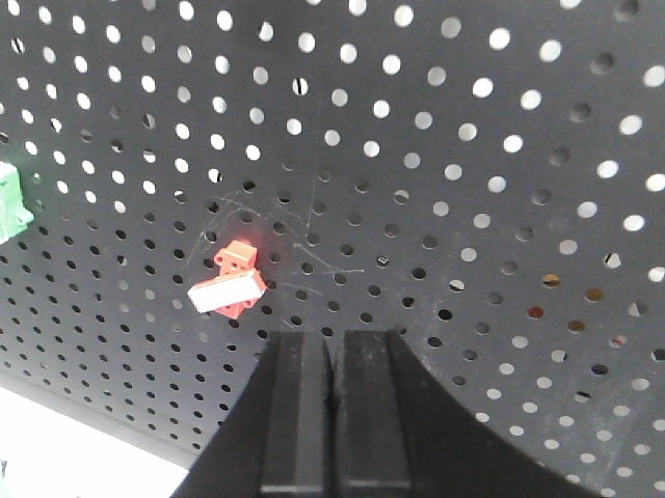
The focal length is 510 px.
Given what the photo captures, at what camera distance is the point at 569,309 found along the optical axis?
0.676 ft

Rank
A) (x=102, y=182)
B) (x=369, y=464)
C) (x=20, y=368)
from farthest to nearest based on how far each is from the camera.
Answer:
(x=20, y=368), (x=102, y=182), (x=369, y=464)

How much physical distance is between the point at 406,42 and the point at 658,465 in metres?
0.210

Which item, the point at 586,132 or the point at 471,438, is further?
the point at 586,132

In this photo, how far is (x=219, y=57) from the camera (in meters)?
0.203

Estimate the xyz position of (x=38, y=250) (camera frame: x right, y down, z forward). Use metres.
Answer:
(-0.162, 0.010, 0.287)

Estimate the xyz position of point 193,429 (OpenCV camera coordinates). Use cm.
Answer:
(-8.6, 12.2, 32.1)

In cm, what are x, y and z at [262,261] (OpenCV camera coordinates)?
(-3.3, 1.4, 24.5)

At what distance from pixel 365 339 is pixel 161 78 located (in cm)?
16.1

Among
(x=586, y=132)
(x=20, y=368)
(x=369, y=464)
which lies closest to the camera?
(x=369, y=464)

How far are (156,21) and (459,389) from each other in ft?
0.674

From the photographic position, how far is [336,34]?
18.6cm

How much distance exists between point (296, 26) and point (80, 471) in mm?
326

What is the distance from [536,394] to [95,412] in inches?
11.04

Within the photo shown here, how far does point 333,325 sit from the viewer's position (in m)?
0.248

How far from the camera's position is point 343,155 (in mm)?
206

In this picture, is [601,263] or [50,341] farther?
[50,341]

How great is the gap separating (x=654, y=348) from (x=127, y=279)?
24.7 cm

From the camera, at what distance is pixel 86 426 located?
0.361m

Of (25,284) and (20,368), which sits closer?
(25,284)

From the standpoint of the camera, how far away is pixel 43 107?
0.241 m

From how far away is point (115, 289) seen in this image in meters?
0.283

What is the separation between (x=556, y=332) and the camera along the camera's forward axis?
0.697 ft
